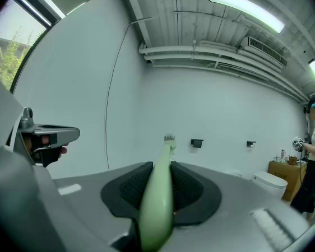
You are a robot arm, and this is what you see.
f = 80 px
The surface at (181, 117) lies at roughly 1423 millimeters from the camera.
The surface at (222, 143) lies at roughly 1231 millimeters from the camera.
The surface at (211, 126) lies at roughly 1306 millimeters from the camera.
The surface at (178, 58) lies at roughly 1583 millimeters from the camera.
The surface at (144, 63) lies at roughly 1586 millimeters from the camera.
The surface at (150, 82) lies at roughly 1615 millimeters from the camera.
